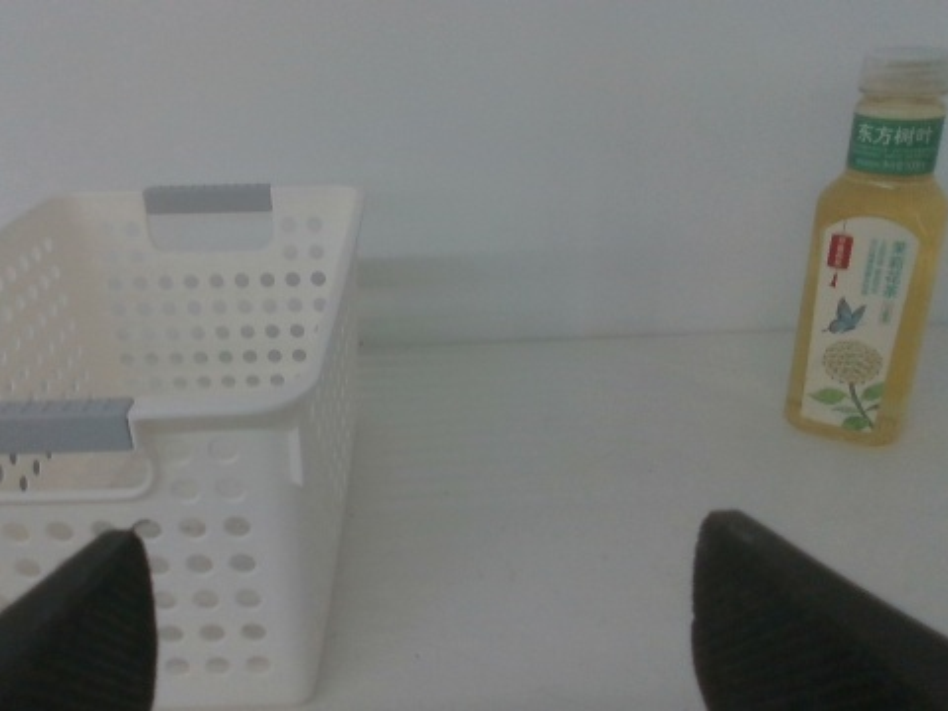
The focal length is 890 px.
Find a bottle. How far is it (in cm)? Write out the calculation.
Pixel: (879, 224)
Opposite edges: (843, 440), (909, 48)
Span in pixels = √((909 − 843)² + (440 − 48)²) = 398 px
True span ≈ 20.7 cm
Depth = focal length × true span ÷ span in pixels = 890 × 20.7 ÷ 398 = 46.3 cm
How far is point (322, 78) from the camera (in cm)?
56.7
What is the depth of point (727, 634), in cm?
10.8
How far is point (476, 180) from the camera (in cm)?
60.6
